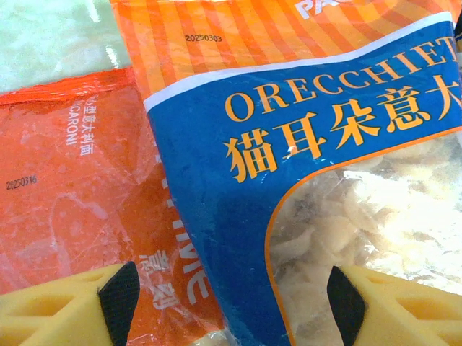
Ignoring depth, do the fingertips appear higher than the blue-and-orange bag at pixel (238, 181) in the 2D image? no
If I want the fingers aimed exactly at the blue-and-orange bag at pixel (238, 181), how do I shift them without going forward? 0.1 cm right, 2.2 cm up
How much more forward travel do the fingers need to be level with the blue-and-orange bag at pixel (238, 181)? ~1.6 cm
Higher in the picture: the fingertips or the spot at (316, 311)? the fingertips
